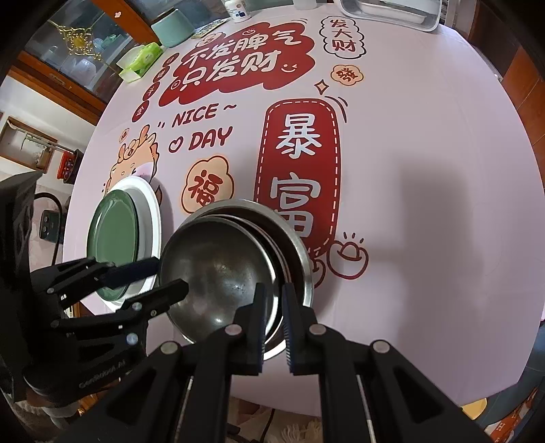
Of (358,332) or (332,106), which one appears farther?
(332,106)

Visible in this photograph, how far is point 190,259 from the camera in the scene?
16.1cm

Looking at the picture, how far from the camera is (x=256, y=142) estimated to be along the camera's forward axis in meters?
0.248

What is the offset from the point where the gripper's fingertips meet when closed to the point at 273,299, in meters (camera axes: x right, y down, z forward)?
(-0.001, 0.007, 0.007)

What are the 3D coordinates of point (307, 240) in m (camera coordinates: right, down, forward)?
(0.036, 0.006, 0.214)

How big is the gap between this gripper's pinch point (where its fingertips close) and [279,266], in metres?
0.021

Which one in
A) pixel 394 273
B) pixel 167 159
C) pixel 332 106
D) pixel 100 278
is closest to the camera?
pixel 100 278

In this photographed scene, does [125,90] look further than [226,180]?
Yes

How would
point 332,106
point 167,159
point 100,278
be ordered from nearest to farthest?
point 100,278, point 332,106, point 167,159

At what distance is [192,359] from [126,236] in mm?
264

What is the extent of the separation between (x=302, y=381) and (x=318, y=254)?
0.147 m

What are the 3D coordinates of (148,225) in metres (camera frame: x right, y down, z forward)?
(-0.174, -0.013, 0.252)

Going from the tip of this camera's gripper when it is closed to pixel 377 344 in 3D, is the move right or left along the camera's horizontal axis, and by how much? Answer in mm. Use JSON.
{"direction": "right", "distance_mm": 39}

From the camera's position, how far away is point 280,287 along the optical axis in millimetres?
139

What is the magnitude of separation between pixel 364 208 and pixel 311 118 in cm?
13.4

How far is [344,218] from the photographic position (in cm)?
20.7

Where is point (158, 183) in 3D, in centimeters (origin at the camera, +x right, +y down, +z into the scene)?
(-17.9, -8.0, 28.4)

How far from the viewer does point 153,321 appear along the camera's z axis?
0.828 ft

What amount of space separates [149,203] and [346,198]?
25.9cm

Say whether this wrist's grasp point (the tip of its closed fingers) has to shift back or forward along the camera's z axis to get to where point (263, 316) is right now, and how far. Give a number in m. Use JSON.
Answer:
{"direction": "back", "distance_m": 0.041}

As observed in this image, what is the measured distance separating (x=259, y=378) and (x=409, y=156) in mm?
316

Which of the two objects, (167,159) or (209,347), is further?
(167,159)

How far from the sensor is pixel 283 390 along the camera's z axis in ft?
0.637

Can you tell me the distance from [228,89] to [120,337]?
362 millimetres

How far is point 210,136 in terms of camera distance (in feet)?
0.887

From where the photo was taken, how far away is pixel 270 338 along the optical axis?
0.148 m

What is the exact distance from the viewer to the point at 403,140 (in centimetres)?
19.9
